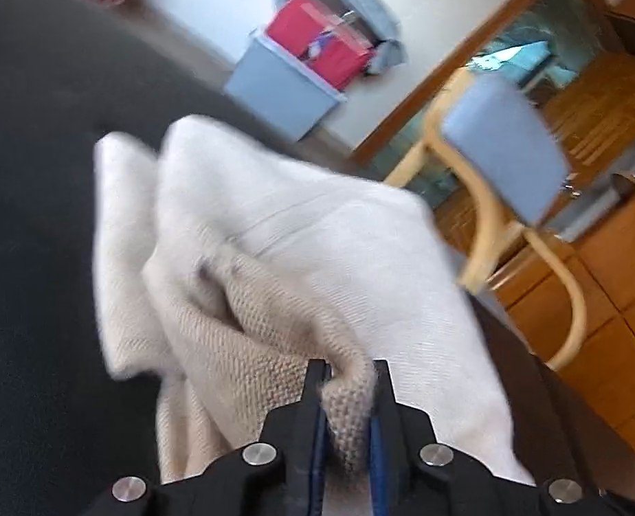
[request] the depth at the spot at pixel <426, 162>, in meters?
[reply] 0.900 meters
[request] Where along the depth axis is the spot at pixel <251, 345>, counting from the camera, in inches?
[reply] 5.2 inches
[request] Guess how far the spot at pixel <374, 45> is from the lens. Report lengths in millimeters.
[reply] 1883 millimeters
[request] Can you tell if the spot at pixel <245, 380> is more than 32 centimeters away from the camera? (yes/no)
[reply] no
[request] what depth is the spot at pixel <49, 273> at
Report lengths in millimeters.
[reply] 166 millimeters
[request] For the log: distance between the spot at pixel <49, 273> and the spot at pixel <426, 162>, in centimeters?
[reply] 84.8 centimeters
